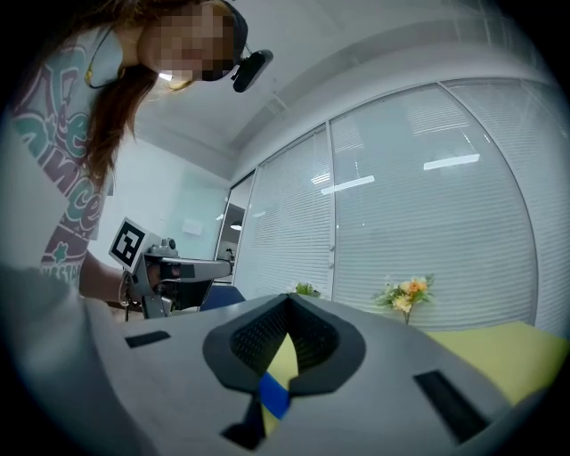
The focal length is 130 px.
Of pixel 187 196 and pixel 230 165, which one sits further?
pixel 230 165

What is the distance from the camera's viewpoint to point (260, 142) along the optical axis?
2021mm

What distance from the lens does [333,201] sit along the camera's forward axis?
811 mm

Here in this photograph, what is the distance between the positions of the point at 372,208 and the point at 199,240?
7.381 ft

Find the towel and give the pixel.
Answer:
(272, 394)

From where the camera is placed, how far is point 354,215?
2.276ft

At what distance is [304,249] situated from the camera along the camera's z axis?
2.881 feet

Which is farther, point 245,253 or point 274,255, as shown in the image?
point 245,253

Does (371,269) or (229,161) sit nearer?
(371,269)

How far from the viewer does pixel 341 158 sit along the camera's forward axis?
2.809 ft

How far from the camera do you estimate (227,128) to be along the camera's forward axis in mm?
2168

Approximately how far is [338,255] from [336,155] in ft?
2.379

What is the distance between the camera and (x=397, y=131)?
0.592 m

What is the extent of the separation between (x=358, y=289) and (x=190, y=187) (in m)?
2.519

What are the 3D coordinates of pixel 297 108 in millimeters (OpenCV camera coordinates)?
(142, -1742, 1576)

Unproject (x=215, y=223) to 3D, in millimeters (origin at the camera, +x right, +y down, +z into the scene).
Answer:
(-1226, -52, 2112)

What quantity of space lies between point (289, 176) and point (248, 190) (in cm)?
107.6

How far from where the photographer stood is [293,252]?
0.933m
